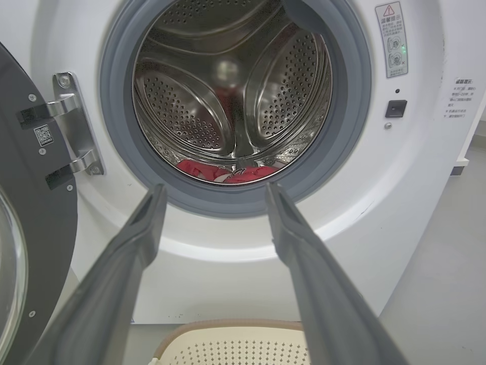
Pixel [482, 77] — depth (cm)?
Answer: 29.9 cm
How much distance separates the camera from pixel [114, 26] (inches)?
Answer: 10.2 in
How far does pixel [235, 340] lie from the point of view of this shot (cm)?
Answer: 45.1 cm
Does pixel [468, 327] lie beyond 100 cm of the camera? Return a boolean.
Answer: false
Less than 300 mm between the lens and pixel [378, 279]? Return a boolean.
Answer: false
